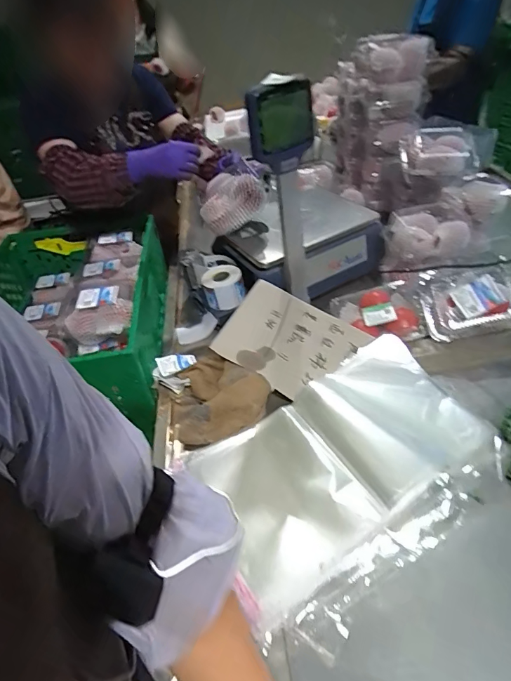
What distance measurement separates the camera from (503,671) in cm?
45.7

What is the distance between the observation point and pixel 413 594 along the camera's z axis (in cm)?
52.0

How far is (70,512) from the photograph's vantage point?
27.1 cm

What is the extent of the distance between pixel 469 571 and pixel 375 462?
0.588 ft

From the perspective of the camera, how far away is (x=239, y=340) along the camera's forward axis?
777 millimetres

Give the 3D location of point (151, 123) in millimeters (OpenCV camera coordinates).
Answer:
(-273, -569, 1085)

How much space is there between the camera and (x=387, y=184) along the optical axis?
1.174 meters

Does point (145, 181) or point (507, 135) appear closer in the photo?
point (145, 181)

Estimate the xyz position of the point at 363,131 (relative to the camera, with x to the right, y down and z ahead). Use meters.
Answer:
(0.305, -0.591, 1.172)

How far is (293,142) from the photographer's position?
704 mm

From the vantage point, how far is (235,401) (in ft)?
2.388

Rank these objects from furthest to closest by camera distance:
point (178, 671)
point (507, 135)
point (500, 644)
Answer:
point (507, 135)
point (500, 644)
point (178, 671)

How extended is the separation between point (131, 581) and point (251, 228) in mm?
808

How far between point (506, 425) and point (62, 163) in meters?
0.986

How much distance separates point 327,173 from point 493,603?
1266 mm

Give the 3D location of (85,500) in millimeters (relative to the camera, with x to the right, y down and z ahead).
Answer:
(-112, 106, 275)

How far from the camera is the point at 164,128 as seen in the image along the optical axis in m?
1.105

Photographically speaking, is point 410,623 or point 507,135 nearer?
point 410,623

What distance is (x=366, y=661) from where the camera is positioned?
473 mm

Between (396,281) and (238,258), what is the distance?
0.350m

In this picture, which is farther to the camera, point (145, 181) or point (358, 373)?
point (145, 181)

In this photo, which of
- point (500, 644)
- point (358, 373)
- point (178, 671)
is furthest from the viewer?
point (358, 373)

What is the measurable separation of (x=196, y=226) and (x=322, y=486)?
114.4 centimetres
